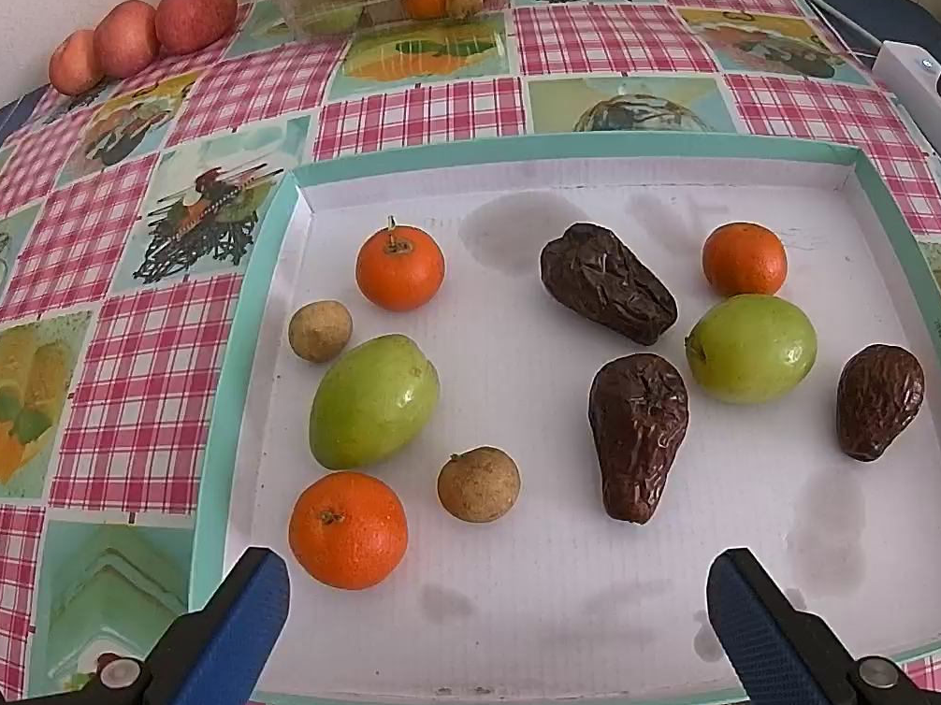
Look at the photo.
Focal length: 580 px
Q: What's the tangerine at column 348, row 525's width?
A: roughly 38 mm
Q: is the green mango at column 374, row 399 over 70 mm wide
A: nope
Q: What is the longest dimension of the wrinkled dark fruit at column 587, row 268?
A: roughly 53 mm
Q: How wide do my fingers need to spread to hold the small brown fruit at column 478, row 483?
A: roughly 27 mm
Q: how far between the tray at column 556, row 606 and the tangerine at column 348, row 525
A: roughly 73 mm
